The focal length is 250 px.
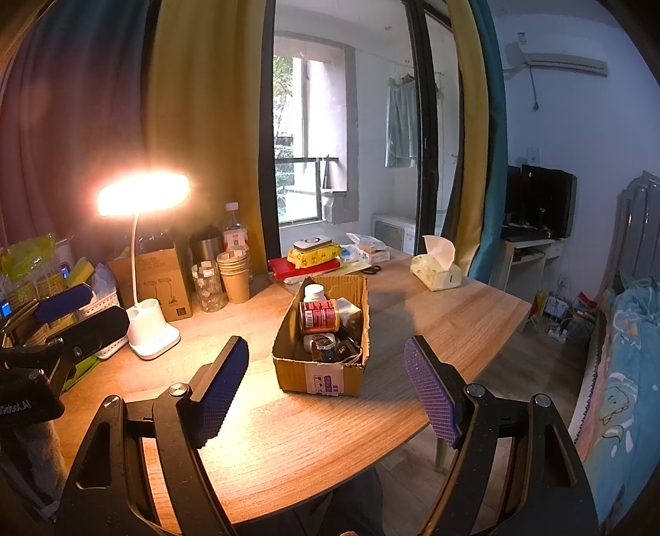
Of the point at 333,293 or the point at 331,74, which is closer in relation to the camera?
the point at 333,293

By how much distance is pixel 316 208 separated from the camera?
8.646 ft

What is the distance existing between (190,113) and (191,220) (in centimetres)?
27.7

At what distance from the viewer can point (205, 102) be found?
479 millimetres

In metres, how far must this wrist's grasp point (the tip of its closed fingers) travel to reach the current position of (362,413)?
0.230

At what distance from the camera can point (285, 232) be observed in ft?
8.199

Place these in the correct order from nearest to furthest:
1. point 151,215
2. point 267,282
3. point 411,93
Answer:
1. point 151,215
2. point 267,282
3. point 411,93

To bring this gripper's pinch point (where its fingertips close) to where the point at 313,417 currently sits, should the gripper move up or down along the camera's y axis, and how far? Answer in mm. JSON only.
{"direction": "down", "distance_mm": 157}

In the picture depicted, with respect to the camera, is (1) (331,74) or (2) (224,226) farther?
(1) (331,74)

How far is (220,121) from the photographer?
0.517m

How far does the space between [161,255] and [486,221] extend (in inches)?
48.49

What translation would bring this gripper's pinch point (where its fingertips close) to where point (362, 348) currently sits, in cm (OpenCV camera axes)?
(5.4, 8.2, 23.8)

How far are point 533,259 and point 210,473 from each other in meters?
1.746

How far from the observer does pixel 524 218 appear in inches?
53.76

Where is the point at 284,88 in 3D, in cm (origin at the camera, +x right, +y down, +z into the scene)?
(-44.7, -196.4, 222.7)

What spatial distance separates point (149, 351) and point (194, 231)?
1.083ft

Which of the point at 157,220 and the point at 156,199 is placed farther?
the point at 157,220

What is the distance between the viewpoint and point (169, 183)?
32.4cm

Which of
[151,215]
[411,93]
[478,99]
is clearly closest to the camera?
[151,215]

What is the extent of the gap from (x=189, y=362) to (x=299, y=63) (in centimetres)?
295.6

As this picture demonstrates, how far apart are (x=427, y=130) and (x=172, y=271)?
1.227m

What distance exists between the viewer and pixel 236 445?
244mm

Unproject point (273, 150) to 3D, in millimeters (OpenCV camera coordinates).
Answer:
(-162, -368, 715)

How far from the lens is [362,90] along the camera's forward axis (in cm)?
199.8

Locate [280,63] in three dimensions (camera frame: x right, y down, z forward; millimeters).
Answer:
(-485, -2209, 2031)

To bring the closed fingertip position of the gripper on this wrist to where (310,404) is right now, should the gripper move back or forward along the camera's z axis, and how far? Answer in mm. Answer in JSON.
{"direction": "forward", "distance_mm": 184}

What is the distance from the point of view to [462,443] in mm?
55
